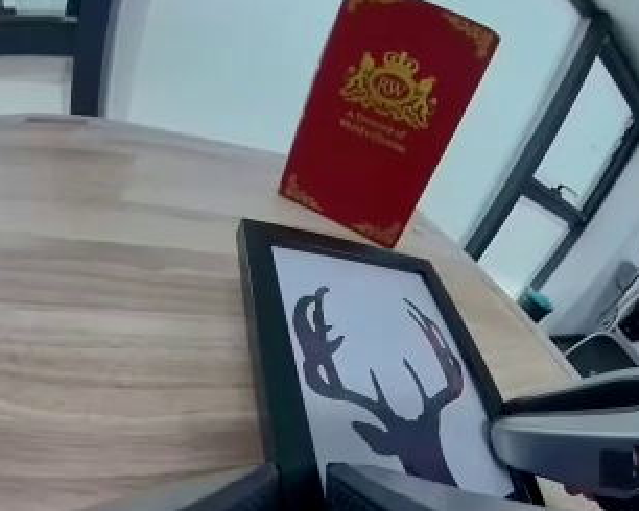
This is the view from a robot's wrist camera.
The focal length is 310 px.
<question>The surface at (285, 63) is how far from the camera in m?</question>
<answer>Around 0.899 m.</answer>
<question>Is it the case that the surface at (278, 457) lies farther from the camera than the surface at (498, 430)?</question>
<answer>No.</answer>
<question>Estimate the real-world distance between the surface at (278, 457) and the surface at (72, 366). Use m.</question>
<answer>Around 0.115 m.</answer>
